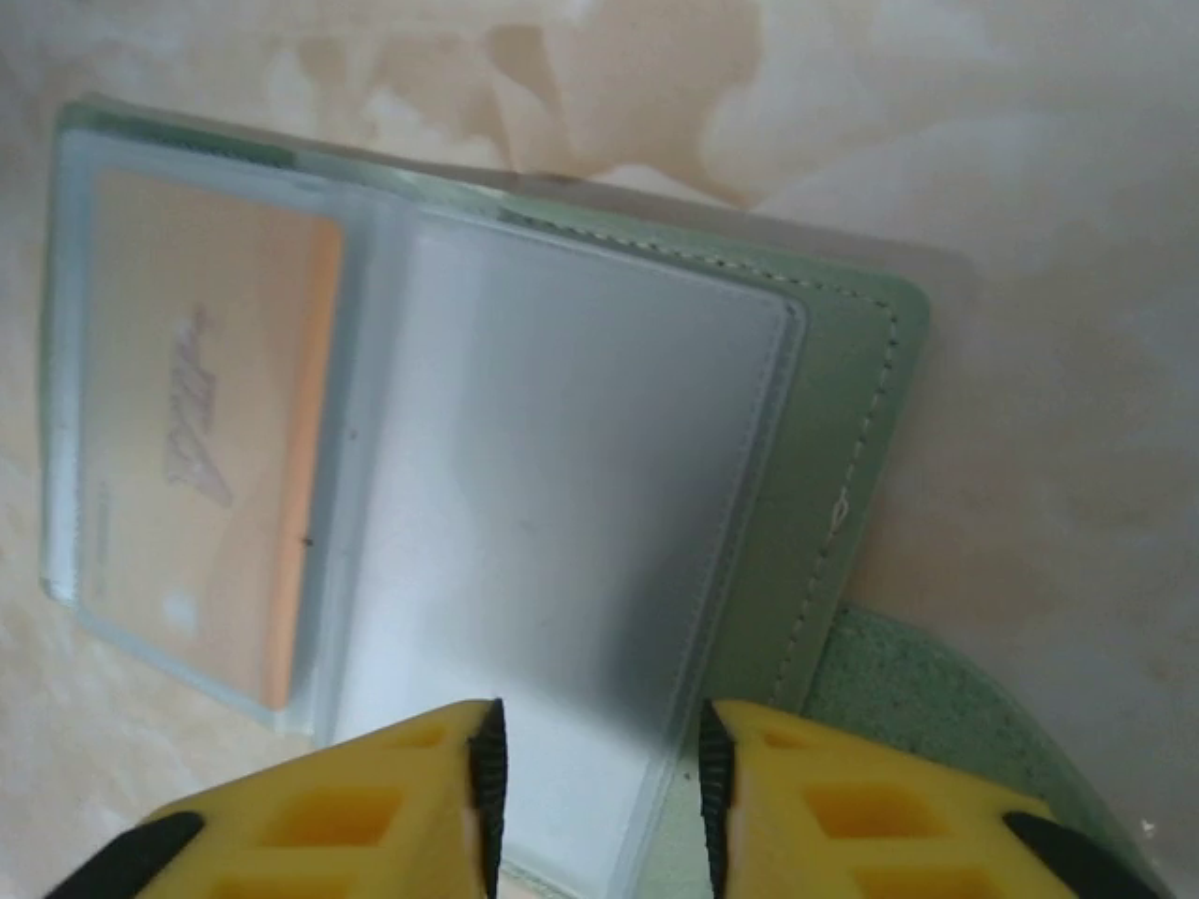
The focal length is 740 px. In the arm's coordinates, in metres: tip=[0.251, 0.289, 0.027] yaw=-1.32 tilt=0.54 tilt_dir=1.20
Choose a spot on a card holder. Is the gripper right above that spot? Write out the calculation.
Card holder: pixel (834, 471)
Where the gripper would land: (640, 697)
Error right in the picture ≈ 0.024 m
Error up in the picture ≈ 0.033 m
Picture right, in the arm's axes = (cos(yaw), sin(yaw)) = (cos(-1.32), sin(-1.32)) = (0.248, -0.969)
Picture up, in the arm's axes = (-sin(yaw), cos(yaw)) = (0.969, 0.248)
Move = error right × picture right + error up × picture up = 0.024 × (0.248, -0.969) + 0.033 × (0.969, 0.248) = (0.038, -0.015) m
Goal = tip + move = (0.251, 0.289) + (0.038, -0.015) = (0.289, 0.274) m
Length of the move = √(0.038² + (-0.015)²) = 0.041 m
Lined up (within 0.02 m)? 0.041 ≥ 0.02, so no
